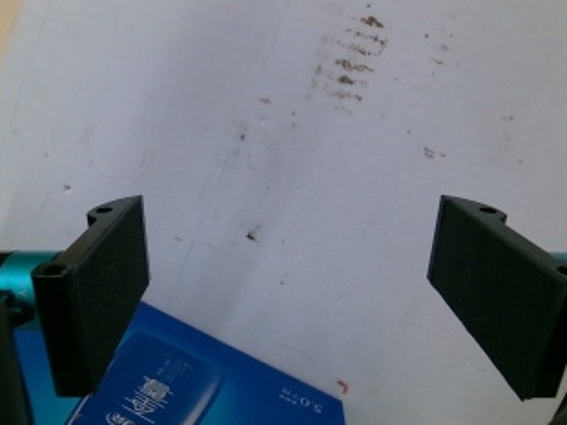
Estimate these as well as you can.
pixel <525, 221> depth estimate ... 29.6 centimetres
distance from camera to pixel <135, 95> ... 30.3 centimetres
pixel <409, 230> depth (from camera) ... 29.9 centimetres
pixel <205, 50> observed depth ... 29.8 centimetres
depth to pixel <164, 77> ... 30.1 centimetres
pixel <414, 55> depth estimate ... 29.1 centimetres
